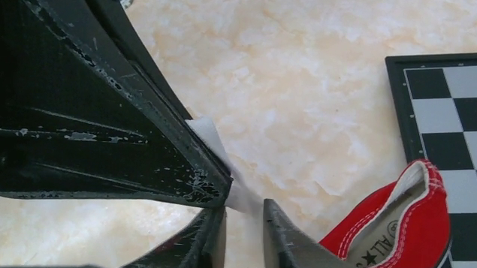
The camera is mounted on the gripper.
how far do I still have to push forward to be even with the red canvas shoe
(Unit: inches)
The gripper's remaining advance to be level with the red canvas shoe is 0.3 inches.
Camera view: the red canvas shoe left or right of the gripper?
In this image, the red canvas shoe sits on the gripper's right.
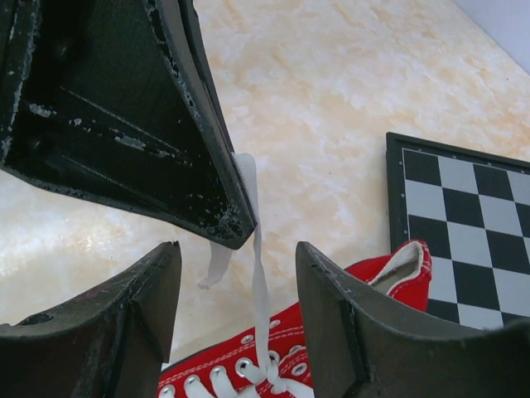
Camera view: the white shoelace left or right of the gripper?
In this image, the white shoelace sits on the gripper's right.
